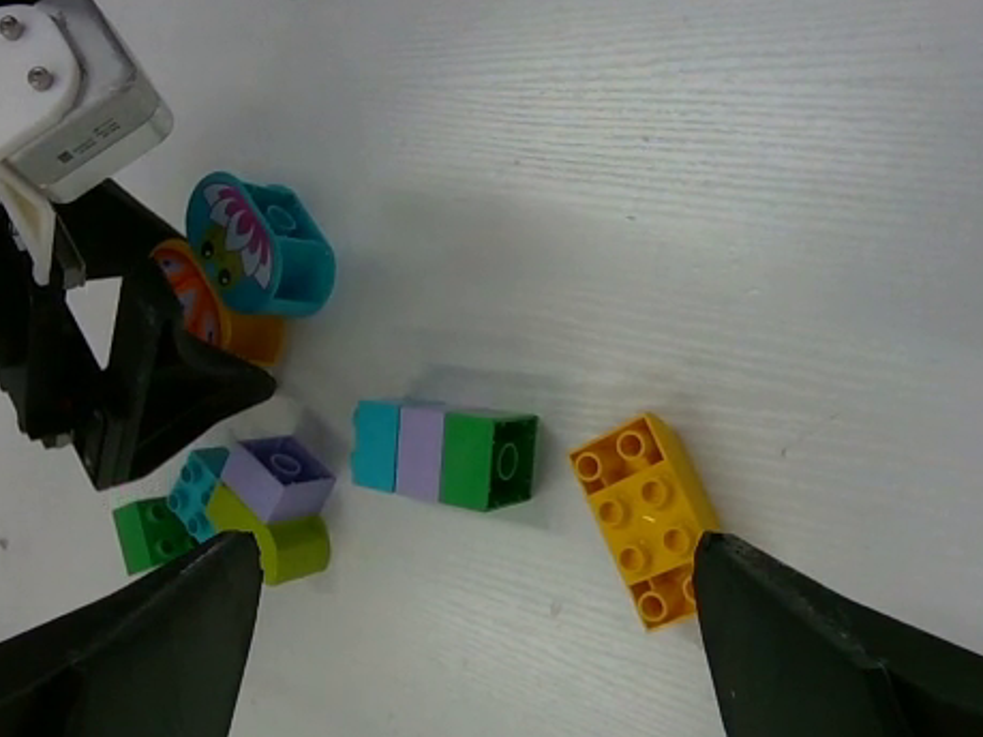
is the lilac-on-lime brick at <281, 483> thinner than 67 millimetres across
(yes/no) yes
